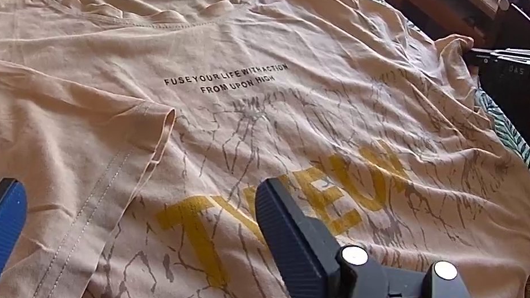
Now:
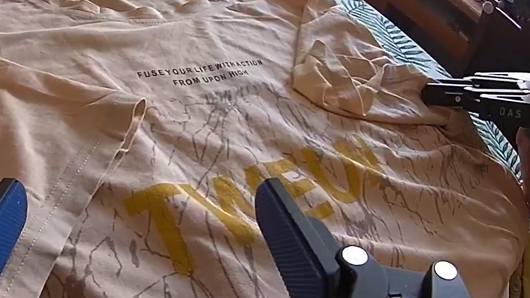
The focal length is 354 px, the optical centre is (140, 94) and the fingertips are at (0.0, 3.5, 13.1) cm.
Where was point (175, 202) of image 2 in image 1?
[208, 216]
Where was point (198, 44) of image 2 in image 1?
[223, 49]
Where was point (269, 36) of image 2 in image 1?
[293, 39]
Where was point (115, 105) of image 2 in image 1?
[144, 115]
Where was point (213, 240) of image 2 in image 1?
[247, 253]
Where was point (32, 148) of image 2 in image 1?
[61, 162]
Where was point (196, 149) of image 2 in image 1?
[226, 159]
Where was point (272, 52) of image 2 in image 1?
[296, 55]
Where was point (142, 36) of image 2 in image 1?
[166, 42]
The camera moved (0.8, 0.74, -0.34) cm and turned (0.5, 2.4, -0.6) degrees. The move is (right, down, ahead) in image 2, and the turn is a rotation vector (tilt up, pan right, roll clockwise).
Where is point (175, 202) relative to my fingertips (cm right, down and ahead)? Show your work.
Same point in image 1: (208, 216)
Lens distortion: too large to triangulate
Depth by eye ≈ 15.7 cm
Right of the camera ≈ 1.6 cm
Down from the camera ≈ 5.0 cm
From the fingertips = (right, down, depth) − fingertips = (1.6, 5.0, 15.7) − (0.0, 3.5, 13.1) = (1.6, 1.5, 2.6) cm
Between the fingers? no
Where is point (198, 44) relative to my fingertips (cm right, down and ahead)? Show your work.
Same point in image 1: (223, 49)
Lens distortion: too large to triangulate
Depth by eye ≈ 27.4 cm
Right of the camera = (x − centre x) × depth / focal length = (198 − 140) × 27.4 / 354 = 4.5 cm
Down from the camera = (y − centre y) × depth / focal length = (44 − 94) × 27.4 / 354 = -3.9 cm
From the fingertips = (right, down, depth) − fingertips = (4.5, -3.9, 27.4) − (0.0, 3.5, 13.1) = (4.5, -7.4, 14.3) cm
Between the fingers? no
